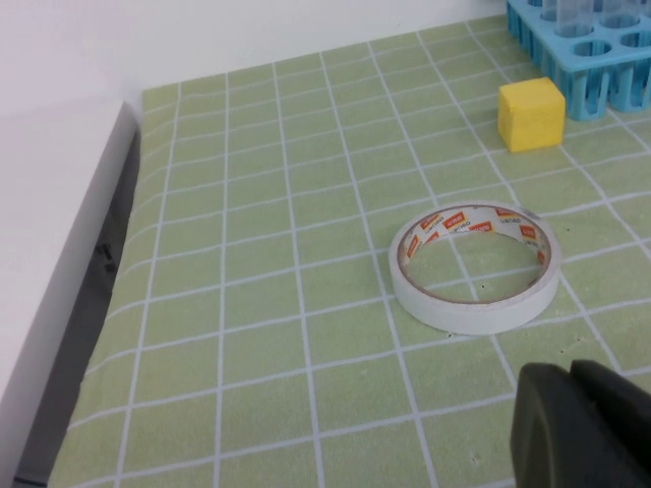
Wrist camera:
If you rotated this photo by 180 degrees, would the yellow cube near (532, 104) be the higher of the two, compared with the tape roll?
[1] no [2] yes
[1] no
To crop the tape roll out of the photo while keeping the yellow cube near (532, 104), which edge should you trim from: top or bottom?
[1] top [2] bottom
[2] bottom
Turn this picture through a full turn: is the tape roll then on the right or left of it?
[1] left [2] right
[2] right
